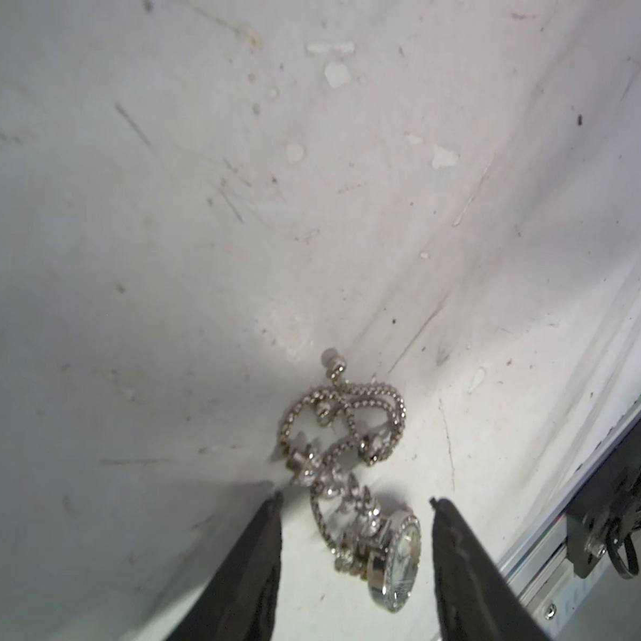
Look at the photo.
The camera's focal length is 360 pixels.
For pointing straight at the silver watch at <375, 541>, is the needed shift up or down in the camera frame? Tell me briefly. Direction: down.
How far does the hand need to go straight ahead to be even with the silver watch at <375, 541>? Tell me briefly. 6 mm or so.
how much to nudge the hand left or right for the silver watch at <375, 541>
Tell me briefly. 4 mm right.
